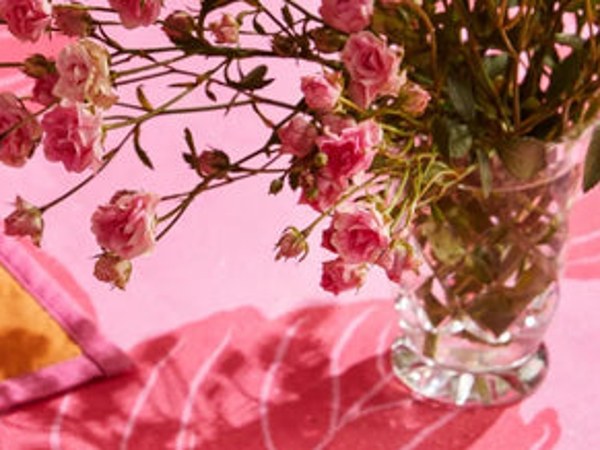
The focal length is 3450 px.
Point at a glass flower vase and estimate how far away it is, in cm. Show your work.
Position in the image: (487, 277)
Edges: (440, 401), (539, 141)
Apparent span = √((539 − 440)² + (401 − 141)²) = 278 px
True span ≈ 8.0 cm
Depth = focal length × true span / apparent span = 3450 × 8.0 / 278 = 99.3 cm
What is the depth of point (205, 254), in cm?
107.4
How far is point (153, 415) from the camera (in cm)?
100.3
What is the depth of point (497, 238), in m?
0.98
